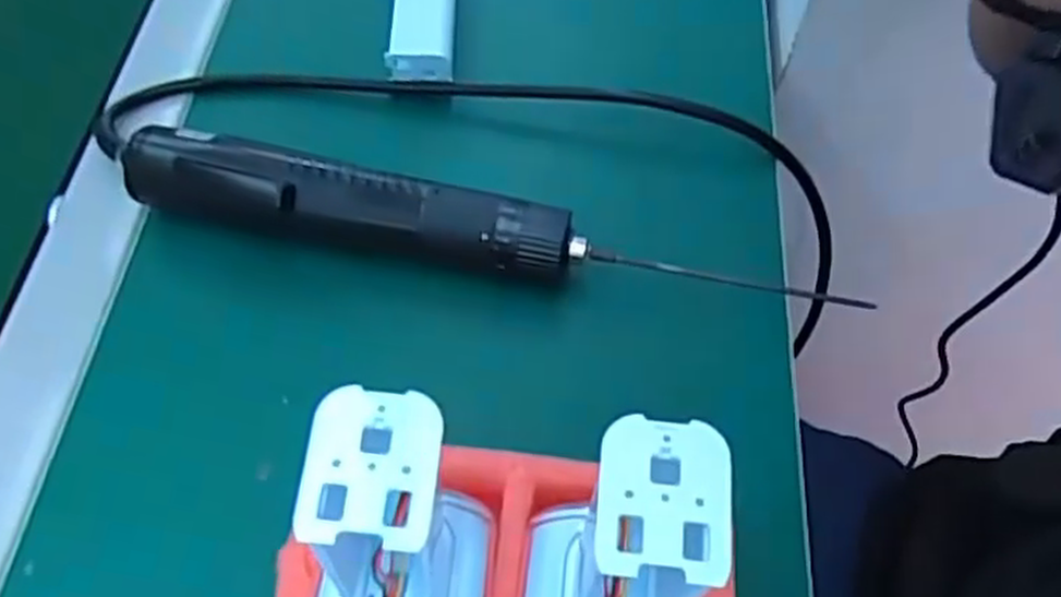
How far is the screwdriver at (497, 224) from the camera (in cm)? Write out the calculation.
Edges: (118, 161), (872, 310)
Real size across the view ≈ 33.6 cm
Size in the image = √((872 − 118)² + (310 − 161)²) = 769 px
Focal length ≈ 860 px
Distance = focal length × real size ÷ size in the image = 860 × 33.6 ÷ 769 = 37.6 cm
